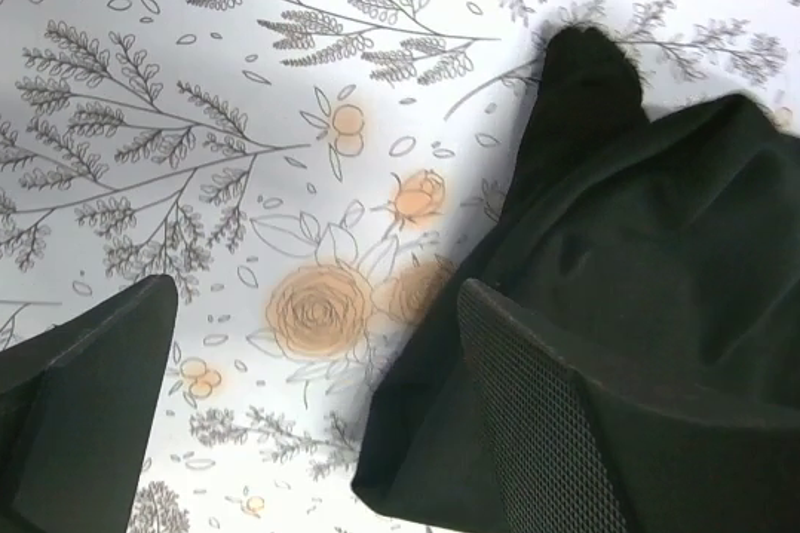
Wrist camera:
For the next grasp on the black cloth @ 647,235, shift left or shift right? Right
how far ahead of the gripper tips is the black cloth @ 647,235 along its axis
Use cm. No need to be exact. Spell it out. Five centimetres
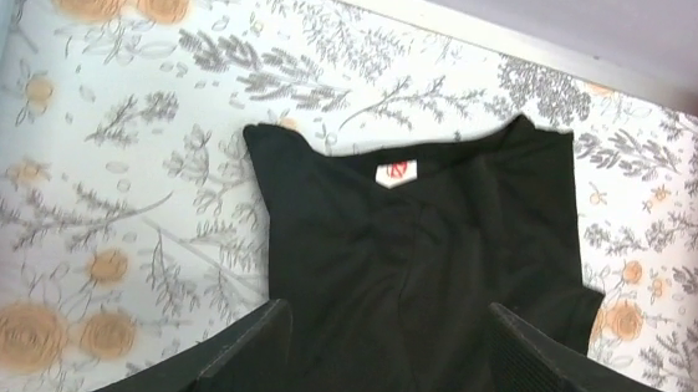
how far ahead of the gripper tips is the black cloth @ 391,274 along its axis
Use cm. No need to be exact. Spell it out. Eleven centimetres
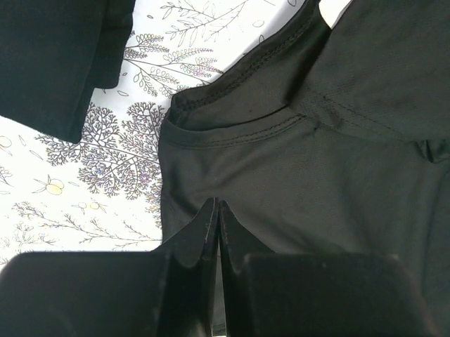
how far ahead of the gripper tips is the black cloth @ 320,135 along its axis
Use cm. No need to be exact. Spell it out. Six centimetres
